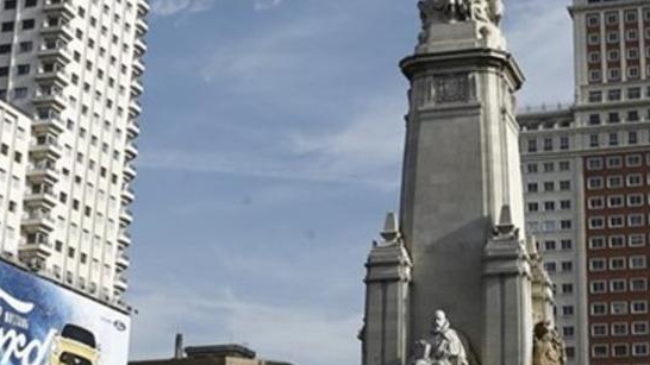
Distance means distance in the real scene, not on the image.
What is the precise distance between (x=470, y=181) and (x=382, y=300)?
4251 millimetres

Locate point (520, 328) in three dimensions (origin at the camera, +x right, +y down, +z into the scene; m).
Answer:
(5.26, 3.93, 33.01)

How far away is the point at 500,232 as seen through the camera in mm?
34007

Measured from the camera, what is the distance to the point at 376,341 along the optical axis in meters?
34.1

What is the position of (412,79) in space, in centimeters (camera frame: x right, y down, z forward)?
(264, -312, 3703)

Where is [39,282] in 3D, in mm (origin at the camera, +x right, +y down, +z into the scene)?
(-17457, 6122, 77223)

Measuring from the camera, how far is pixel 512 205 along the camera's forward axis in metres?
35.2

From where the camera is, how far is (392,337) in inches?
1338

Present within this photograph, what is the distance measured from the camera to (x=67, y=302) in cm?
7944

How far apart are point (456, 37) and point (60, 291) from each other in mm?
48250

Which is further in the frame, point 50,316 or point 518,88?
point 50,316

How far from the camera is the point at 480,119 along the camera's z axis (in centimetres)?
3561

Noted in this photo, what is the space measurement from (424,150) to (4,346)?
43604 mm

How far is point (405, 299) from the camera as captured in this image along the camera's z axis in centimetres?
3429

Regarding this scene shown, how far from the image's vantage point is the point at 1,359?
236 ft

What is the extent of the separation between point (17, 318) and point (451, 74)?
148 ft

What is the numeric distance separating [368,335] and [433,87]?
770 cm

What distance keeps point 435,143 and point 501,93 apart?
267 centimetres

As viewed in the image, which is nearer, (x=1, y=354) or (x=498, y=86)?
(x=498, y=86)

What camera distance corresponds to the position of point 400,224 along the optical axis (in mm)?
35752

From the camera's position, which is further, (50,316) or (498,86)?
(50,316)
